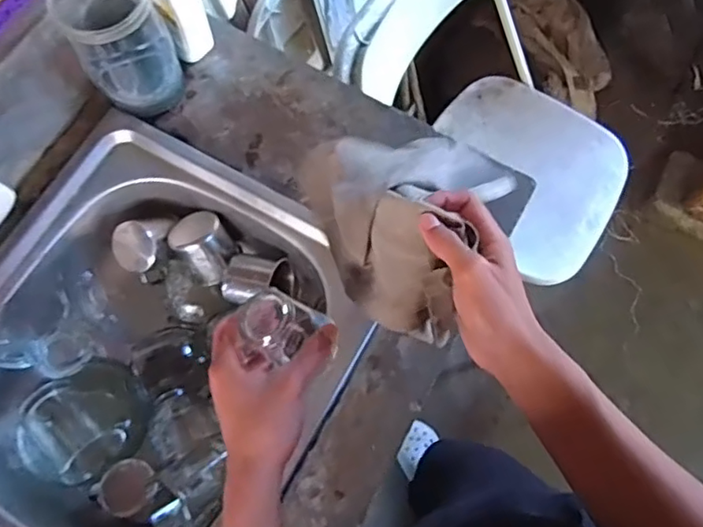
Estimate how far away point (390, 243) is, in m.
0.467
